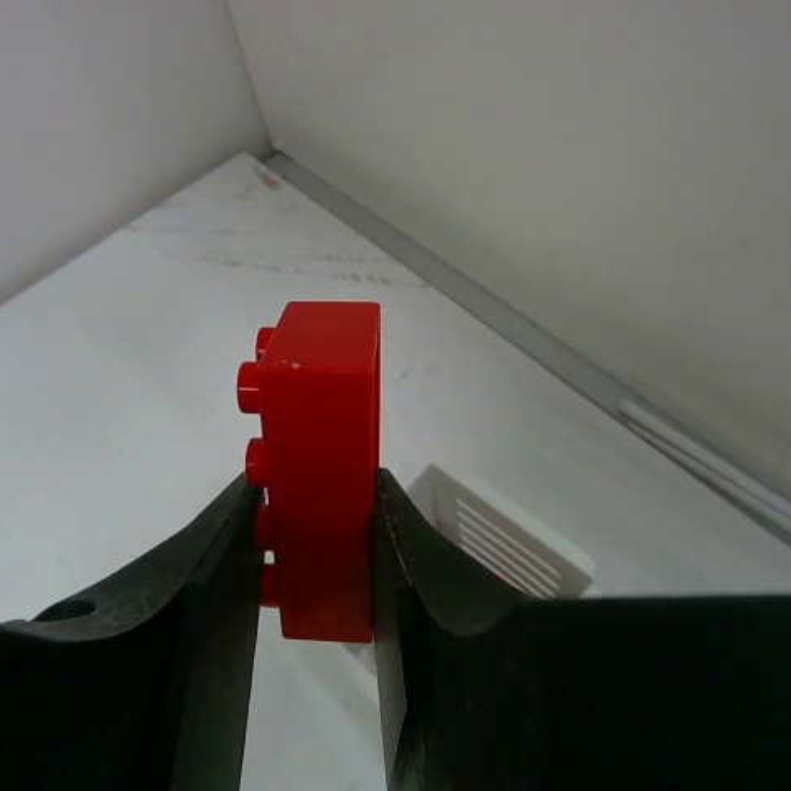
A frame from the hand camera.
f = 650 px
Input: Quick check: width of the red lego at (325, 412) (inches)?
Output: 1.0
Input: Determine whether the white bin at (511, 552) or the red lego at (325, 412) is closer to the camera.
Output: red lego
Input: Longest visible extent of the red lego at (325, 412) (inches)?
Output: 2.8
